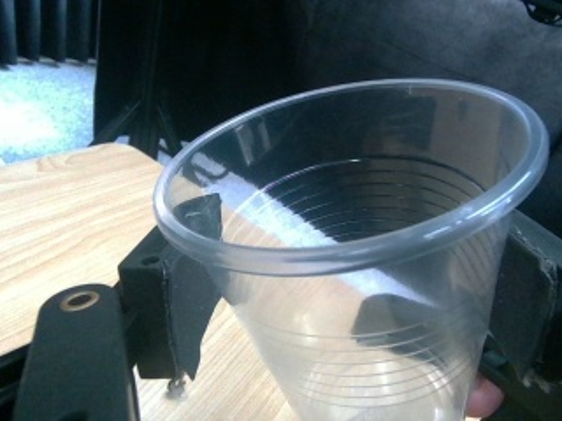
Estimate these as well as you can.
Measured in 3D, the distance from the surface at (x=487, y=202) to the surface at (x=336, y=367) is 1.7 inches.
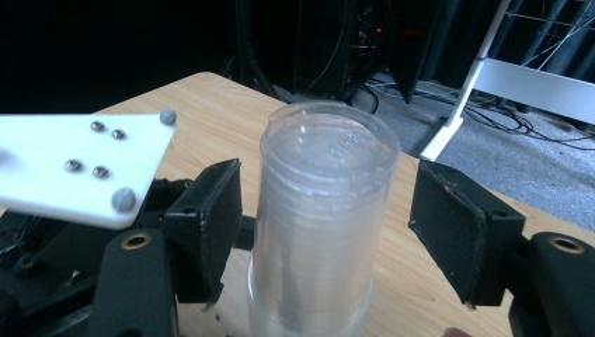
Measured in 3D, the distance from the surface at (x=152, y=76) to the surface at (x=41, y=295) is 52.2 inches.
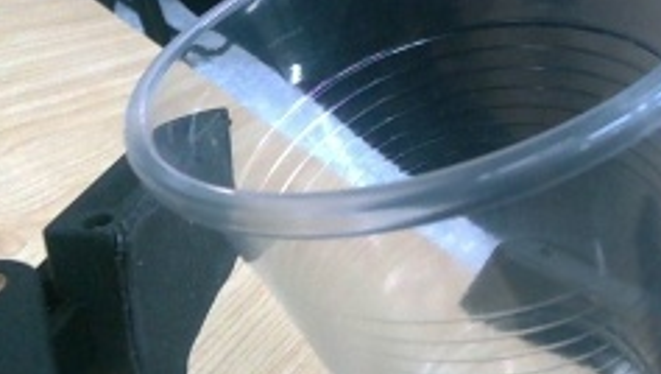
Measured in 3D, the distance from the surface at (x=255, y=87) to the surface at (x=377, y=65) is 1.4 inches.
